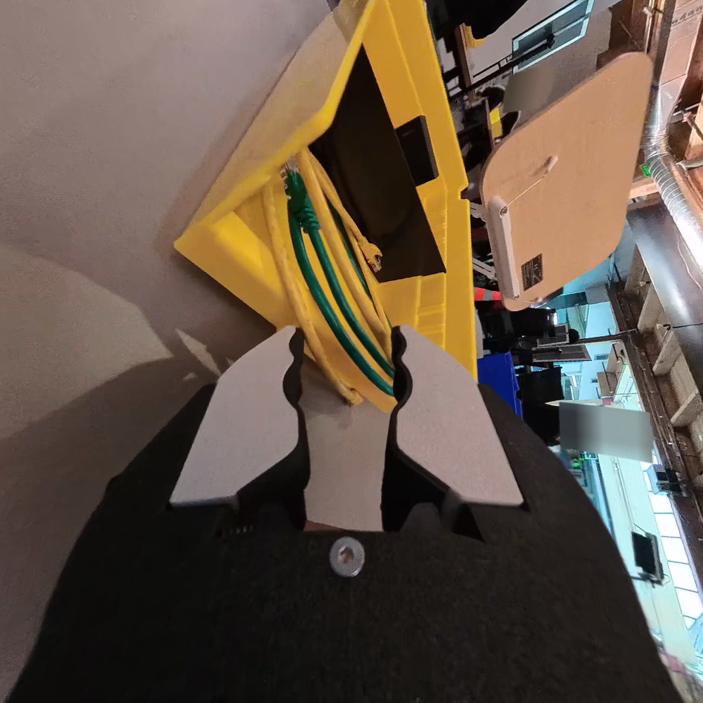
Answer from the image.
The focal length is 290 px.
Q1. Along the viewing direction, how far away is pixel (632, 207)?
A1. roughly 489.5cm

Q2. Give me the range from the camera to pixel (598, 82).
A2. roughly 36.3cm

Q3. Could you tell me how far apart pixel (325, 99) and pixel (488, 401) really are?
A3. roughly 9.9cm

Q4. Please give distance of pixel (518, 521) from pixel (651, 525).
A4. roughly 761.9cm

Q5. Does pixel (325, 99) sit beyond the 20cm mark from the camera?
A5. no

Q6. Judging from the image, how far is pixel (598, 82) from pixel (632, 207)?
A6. roughly 661.5cm

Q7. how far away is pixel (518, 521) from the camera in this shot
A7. roughly 5.8cm

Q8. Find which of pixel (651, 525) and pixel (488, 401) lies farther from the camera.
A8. pixel (651, 525)

